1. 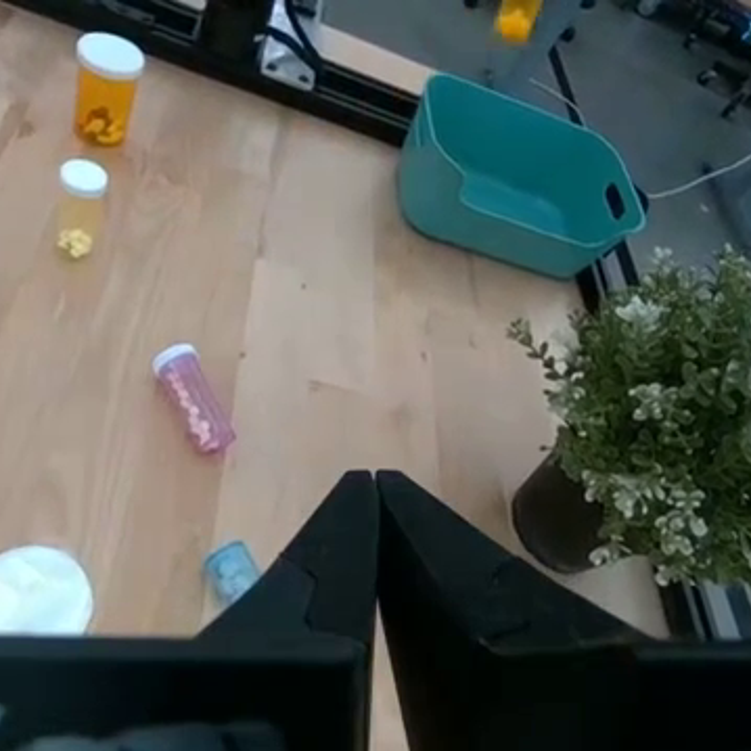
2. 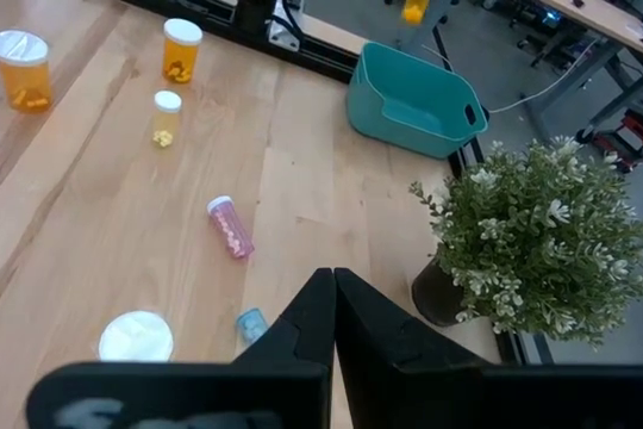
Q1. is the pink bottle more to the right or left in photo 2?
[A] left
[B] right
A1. A

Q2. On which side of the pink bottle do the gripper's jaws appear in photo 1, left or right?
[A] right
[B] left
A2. A

